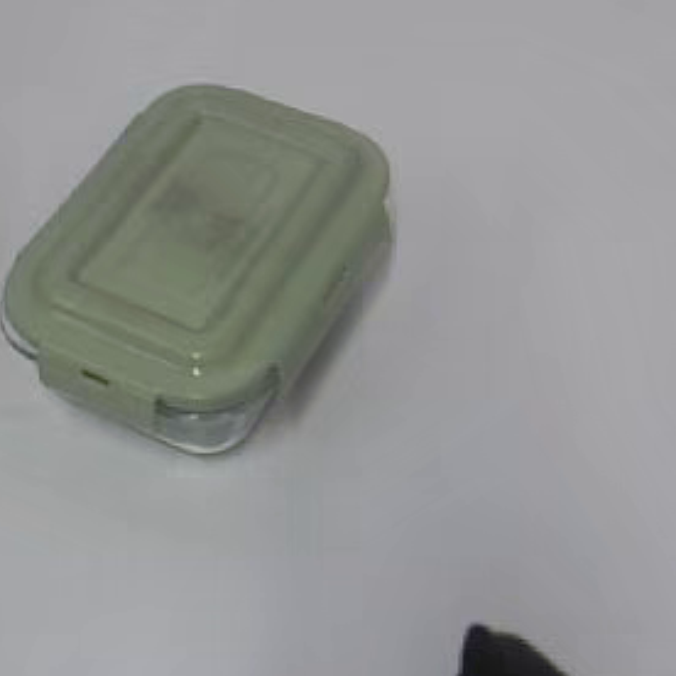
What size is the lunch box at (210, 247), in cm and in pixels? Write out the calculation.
True span ≈ 14.1 cm
Endpoints: (90, 413), (310, 112)
Apparent span = √((310 − 90)² + (413 − 112)²) = 373 px
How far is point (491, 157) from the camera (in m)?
0.512
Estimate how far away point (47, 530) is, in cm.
42.0
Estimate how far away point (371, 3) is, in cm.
57.1
